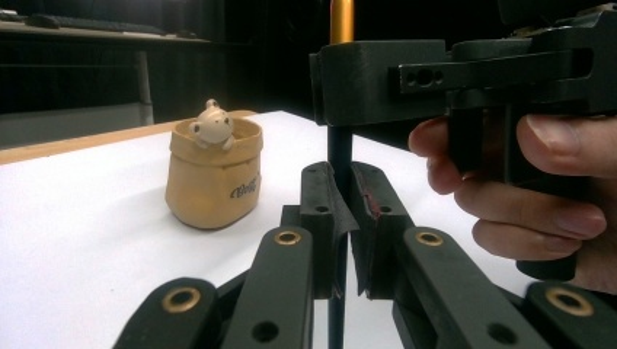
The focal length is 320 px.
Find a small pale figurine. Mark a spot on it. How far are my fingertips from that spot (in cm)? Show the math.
Where the fingertips would meet: pixel (335, 196), depth: about 11.4 cm
Small pale figurine: pixel (213, 127), depth: about 22.5 cm
Ahead = object depth - fingertip depth = 22.5 - 11.4 = 11.1 cm
Right of the fingertips: about -7.8 cm
Down from the fingertips: about -4.2 cm
Distance = sqrt(ahead^2 + right^2 + down^2) = sqrt(11.1^2 + (-7.8)^2 + (-4.2)^2) = 14.2 cm
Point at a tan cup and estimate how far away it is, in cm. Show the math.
Location: (214, 176)
Opposite edges: (169, 169), (259, 175)
Apparent size = sqrt((259 - 169)^2 + (175 - 169)^2) = 90 px
Real size: about 7.4 cm
Distance = focal length * real size / apparent size = 320 * 7.4 / 90 = 26.3 cm
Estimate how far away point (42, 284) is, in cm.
20.0
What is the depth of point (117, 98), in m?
1.58
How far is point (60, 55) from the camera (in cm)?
139.5
